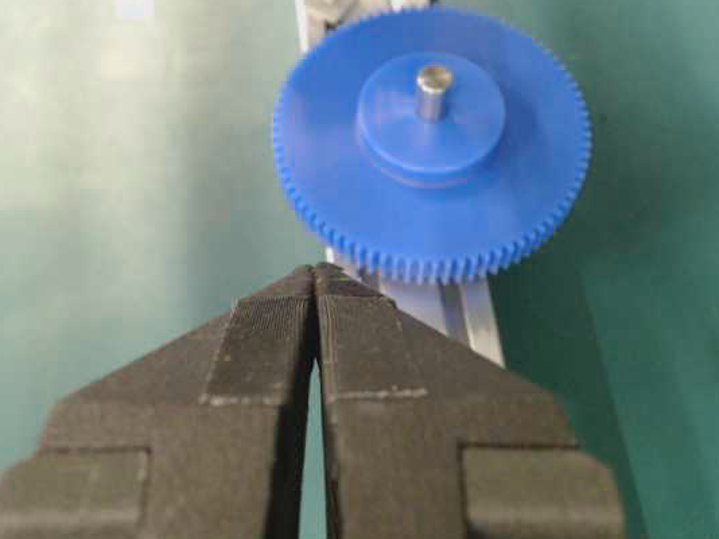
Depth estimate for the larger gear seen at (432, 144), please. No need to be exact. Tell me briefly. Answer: About 12 in.
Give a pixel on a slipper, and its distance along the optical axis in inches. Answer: This photo doesn't show any slipper.
